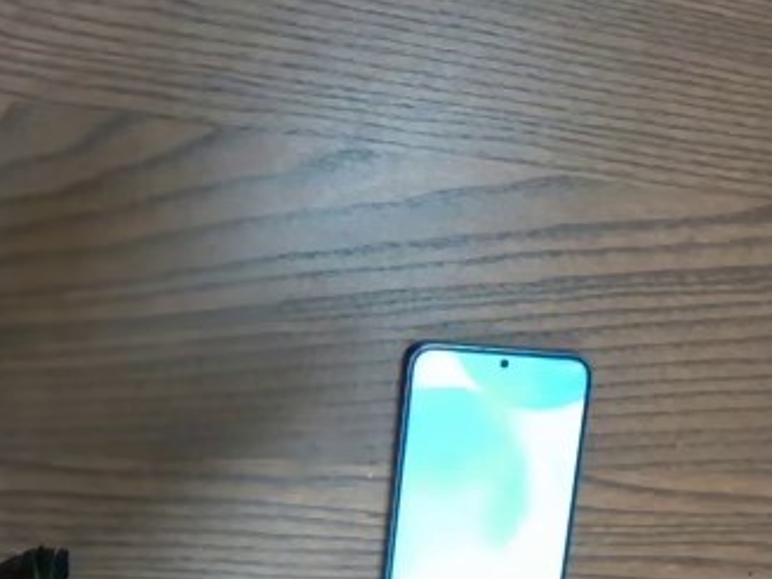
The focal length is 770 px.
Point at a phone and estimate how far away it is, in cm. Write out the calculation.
Pixel: (493, 401)
Edge pixels: (391, 533), (566, 551)
Apparent size = sqrt((566 - 391)^2 + (551 - 533)^2) = 176 px
True size ≈ 7.4 cm
Distance from the camera = focal length * true size / apparent size = 770 * 7.4 / 176 = 32.4 cm
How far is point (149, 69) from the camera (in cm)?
25.8
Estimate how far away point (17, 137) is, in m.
0.251
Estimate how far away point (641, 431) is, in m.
0.326
